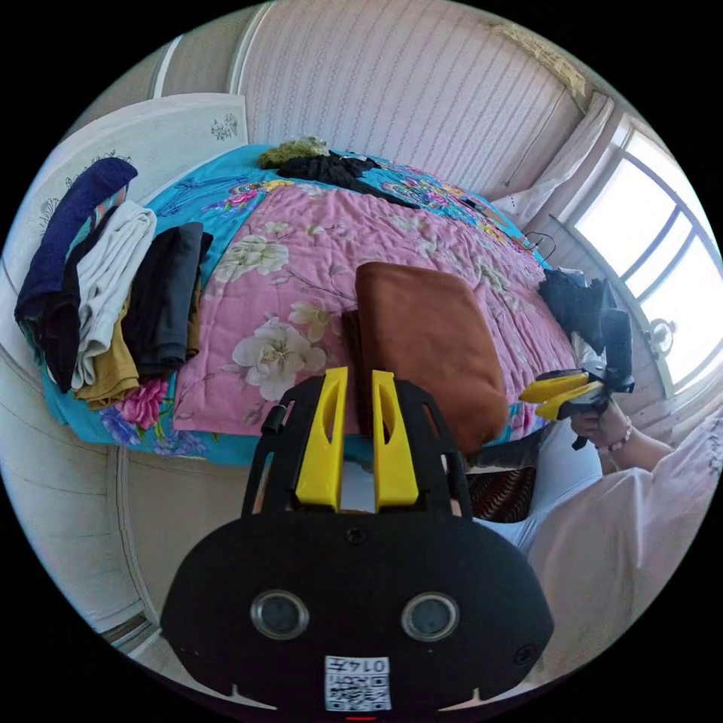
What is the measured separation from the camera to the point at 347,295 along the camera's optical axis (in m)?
0.385

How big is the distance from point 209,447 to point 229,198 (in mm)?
795

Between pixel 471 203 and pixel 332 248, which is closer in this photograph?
pixel 332 248

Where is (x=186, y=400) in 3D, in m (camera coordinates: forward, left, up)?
(0.240, 0.259, -0.046)

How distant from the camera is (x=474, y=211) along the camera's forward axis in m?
1.065

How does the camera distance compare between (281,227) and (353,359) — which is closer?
(353,359)

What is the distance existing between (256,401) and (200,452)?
0.463 feet

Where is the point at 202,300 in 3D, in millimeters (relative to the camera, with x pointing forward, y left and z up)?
(305, 295, 124)

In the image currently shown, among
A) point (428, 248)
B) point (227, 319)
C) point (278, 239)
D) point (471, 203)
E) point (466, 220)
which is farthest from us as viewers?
point (471, 203)

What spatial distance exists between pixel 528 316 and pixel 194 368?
35.06 inches

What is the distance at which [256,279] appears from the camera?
34.7 centimetres

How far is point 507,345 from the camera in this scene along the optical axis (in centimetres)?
47.9

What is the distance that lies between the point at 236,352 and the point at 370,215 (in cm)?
59.8

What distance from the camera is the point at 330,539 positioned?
0.145ft

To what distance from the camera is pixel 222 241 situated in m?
0.404

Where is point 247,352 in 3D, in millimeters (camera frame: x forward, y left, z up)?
(292, 178, 23)

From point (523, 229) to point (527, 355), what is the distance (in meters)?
2.196

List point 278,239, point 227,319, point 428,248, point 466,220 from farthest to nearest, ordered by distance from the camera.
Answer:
point 466,220
point 428,248
point 278,239
point 227,319

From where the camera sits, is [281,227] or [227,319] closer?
[227,319]

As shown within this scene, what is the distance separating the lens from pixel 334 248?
1.512ft

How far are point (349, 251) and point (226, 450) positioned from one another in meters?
0.488

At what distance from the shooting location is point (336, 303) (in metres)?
0.370

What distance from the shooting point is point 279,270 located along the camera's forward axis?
1.229ft
